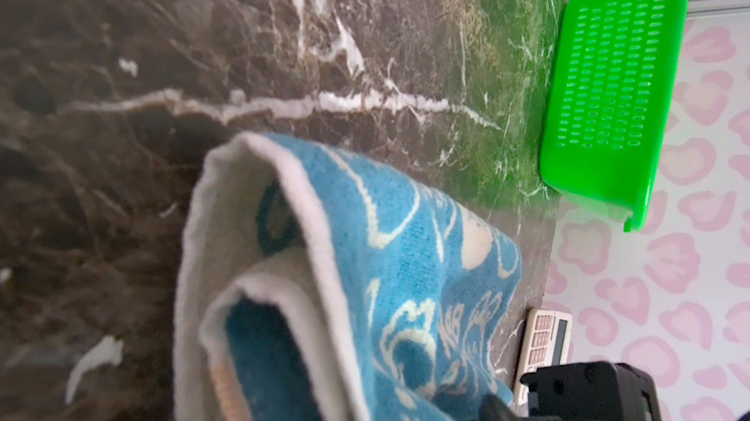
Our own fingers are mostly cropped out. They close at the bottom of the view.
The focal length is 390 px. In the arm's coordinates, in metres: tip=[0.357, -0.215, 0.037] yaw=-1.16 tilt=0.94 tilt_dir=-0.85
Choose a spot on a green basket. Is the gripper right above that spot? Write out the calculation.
Green basket: at (612, 92)
Going straight down, the gripper lands at: (247, 369)
Offset right in the image ≈ 0.396 m
Offset up in the image ≈ 0.081 m
Image right, in the arm's axes = (cos(yaw), sin(yaw)) = (cos(-1.16), sin(-1.16)) = (0.399, -0.917)
Image up, in the arm's axes = (-sin(yaw), cos(yaw)) = (0.917, 0.399)
Move = offset right × image right + offset up × image up = 0.396 × (0.399, -0.917) + 0.081 × (0.917, 0.399) = (0.232, -0.331) m
Goal = tip + move = (0.357, -0.215) + (0.232, -0.331) = (0.589, -0.546) m
Length of the move = √(0.232² + (-0.331)²) = 0.404 m
Lined up (within 0.02 m)? 0.404 ≥ 0.02, so no
